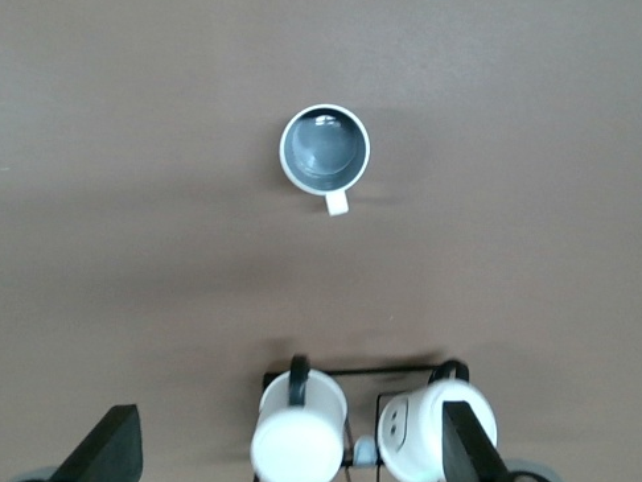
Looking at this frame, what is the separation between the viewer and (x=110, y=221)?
0.590 metres

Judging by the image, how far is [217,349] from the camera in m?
0.630

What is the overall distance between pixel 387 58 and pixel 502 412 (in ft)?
1.486

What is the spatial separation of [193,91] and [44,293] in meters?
0.304

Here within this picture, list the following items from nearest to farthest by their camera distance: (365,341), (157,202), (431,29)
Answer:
1. (431,29)
2. (157,202)
3. (365,341)

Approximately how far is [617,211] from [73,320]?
0.653 meters

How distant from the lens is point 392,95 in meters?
0.547

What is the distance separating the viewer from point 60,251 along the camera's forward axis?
600mm

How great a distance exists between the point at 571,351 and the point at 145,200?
21.20 inches

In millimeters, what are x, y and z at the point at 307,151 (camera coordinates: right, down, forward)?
(-15, -98, 557)

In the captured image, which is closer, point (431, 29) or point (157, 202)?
point (431, 29)

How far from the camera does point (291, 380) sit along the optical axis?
511 millimetres

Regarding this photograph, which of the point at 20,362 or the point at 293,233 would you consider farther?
the point at 20,362

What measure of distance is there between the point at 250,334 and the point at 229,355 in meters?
0.039

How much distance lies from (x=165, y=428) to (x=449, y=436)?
1.975 feet

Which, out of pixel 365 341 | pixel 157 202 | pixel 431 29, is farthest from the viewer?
pixel 365 341

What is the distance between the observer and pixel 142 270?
1.985 feet

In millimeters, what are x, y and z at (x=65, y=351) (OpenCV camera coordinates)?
(-315, 137, 634)

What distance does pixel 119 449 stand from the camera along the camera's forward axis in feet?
0.447

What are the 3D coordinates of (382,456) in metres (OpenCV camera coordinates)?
(0.062, 0.217, 0.521)

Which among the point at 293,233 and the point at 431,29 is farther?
the point at 293,233

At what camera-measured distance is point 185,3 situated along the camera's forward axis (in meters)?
0.526

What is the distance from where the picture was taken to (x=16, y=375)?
2.109 feet
